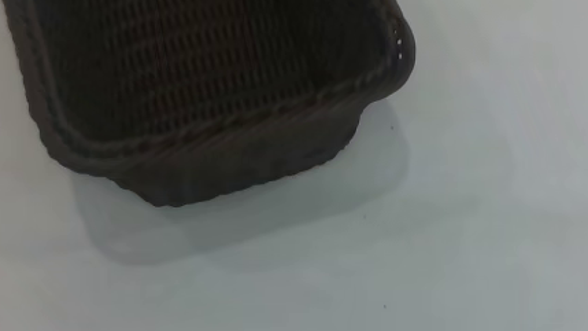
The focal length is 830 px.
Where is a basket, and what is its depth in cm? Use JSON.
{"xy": [207, 39], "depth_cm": 54.8}
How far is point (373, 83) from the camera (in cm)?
41.5
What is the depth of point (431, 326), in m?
0.47
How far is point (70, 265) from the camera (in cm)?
48.1
